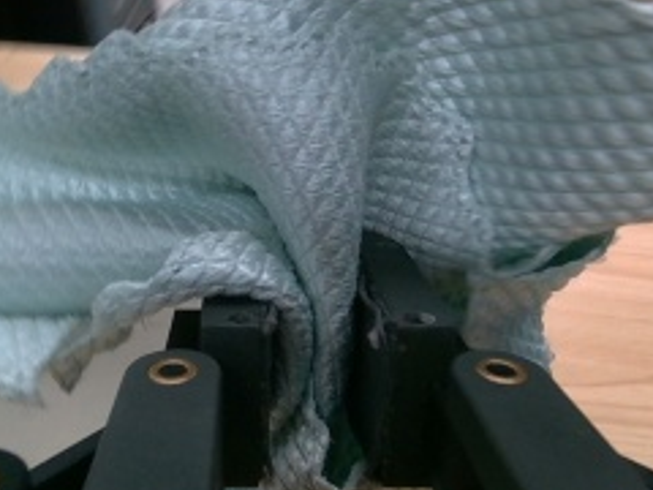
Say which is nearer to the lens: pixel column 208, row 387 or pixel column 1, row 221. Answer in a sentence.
Checking pixel column 208, row 387 against pixel column 1, row 221, the one with less depth is pixel column 208, row 387.
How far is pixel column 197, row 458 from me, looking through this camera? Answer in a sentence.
Pixel column 197, row 458 sits 56 mm from the camera.
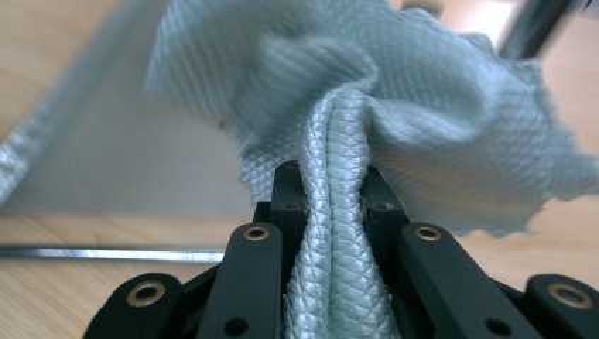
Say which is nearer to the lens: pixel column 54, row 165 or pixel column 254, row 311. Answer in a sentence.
Checking pixel column 54, row 165 against pixel column 254, row 311, the one with less depth is pixel column 254, row 311.
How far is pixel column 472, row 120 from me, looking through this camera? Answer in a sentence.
Pixel column 472, row 120 sits 94 mm from the camera.
